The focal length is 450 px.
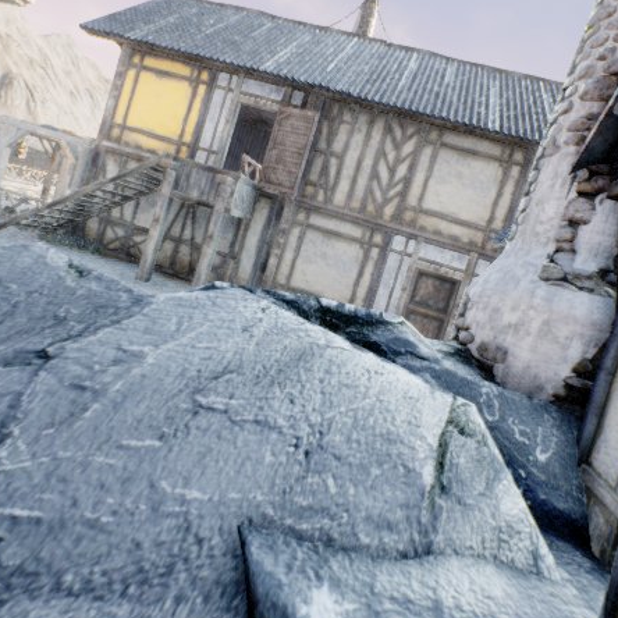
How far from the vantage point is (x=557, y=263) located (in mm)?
3491

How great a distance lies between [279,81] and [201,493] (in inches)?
447

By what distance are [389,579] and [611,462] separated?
1.85 metres

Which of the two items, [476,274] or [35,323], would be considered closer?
[35,323]

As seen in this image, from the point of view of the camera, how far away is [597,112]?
11.4 ft

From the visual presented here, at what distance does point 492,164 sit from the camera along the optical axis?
10.8 metres

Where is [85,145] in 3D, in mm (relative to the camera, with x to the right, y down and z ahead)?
(-6487, -4797, 12620)

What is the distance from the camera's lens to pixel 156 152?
480 inches

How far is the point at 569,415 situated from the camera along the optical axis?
3.41 meters

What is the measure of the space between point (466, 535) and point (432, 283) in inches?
375

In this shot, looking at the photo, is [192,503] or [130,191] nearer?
[192,503]

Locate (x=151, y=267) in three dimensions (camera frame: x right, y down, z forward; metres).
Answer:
(-3.74, -1.03, 10.62)

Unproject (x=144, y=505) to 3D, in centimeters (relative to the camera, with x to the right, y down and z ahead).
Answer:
(-66, 78, 192)

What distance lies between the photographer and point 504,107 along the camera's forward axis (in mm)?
11097

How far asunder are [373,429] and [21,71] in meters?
94.6

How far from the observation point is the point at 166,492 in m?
1.97

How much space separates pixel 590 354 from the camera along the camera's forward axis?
332cm

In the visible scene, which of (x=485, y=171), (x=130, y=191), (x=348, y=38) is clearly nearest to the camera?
(x=485, y=171)

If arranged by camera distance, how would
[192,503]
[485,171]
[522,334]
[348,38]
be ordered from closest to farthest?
[192,503] → [522,334] → [485,171] → [348,38]

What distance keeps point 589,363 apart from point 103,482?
128 inches

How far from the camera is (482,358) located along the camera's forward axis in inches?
148

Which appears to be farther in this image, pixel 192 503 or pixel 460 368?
pixel 460 368

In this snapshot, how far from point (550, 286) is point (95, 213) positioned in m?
12.3
